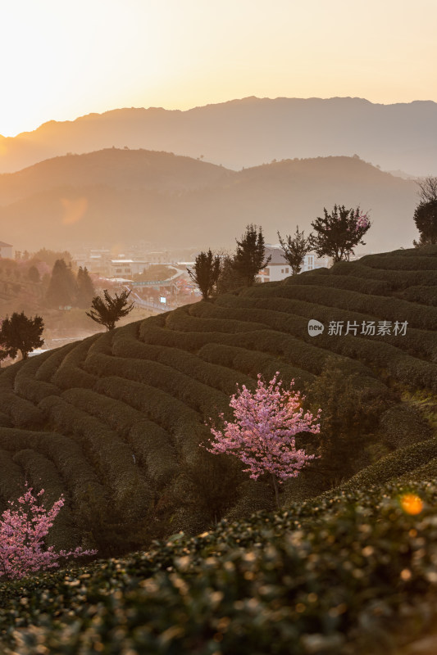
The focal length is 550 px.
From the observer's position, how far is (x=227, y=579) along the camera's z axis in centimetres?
674

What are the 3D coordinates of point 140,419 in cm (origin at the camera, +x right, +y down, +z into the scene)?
(-510, 604, 3619)

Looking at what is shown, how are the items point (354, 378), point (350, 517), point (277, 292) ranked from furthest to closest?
point (277, 292), point (354, 378), point (350, 517)

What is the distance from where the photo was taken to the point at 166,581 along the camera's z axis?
23.2 ft

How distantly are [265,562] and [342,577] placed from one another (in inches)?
37.8

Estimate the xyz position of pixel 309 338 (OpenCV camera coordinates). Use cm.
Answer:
(674, 82, 4097)

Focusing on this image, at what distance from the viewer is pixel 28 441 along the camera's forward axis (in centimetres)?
3762

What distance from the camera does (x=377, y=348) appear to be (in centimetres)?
3569

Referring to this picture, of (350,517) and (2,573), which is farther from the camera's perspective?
(2,573)

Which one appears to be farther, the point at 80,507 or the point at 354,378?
the point at 354,378

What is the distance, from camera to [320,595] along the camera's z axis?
6.53 m

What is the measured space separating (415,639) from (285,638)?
1384 millimetres

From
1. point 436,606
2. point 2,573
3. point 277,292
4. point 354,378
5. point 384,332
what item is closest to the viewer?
point 436,606

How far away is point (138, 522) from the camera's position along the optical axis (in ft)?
83.5

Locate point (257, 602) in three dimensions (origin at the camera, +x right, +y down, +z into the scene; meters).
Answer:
(0.43, 3.08, 6.20)

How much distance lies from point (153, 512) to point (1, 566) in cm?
723

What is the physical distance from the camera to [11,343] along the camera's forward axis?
68.6m

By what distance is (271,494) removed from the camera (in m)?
26.9

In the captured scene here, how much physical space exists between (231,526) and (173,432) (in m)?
23.1

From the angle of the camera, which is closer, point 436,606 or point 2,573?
point 436,606

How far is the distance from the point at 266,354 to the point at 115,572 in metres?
30.9

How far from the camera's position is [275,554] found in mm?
6926

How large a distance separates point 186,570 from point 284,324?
36683 mm
